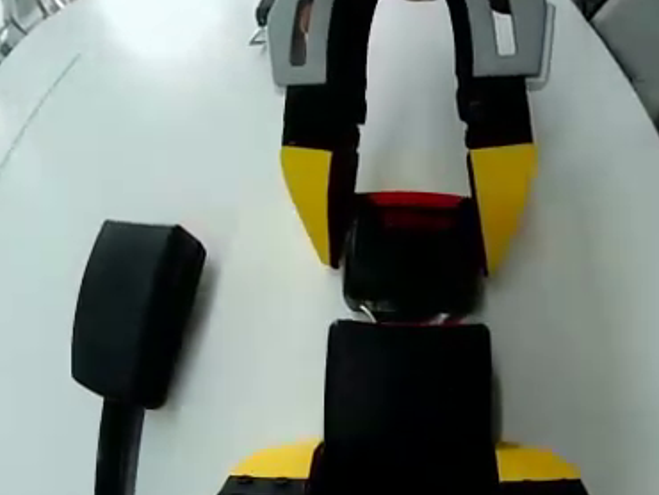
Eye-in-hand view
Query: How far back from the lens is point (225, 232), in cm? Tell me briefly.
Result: Depth: 17.4 cm.
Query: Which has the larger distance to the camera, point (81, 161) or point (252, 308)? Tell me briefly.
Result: That's point (81, 161).
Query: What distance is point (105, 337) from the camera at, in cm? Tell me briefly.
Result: Approximately 13.0 cm.
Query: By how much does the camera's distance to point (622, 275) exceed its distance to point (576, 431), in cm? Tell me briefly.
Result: It's 2.4 cm deeper.
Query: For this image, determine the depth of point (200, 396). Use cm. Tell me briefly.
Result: Its depth is about 13.9 cm.
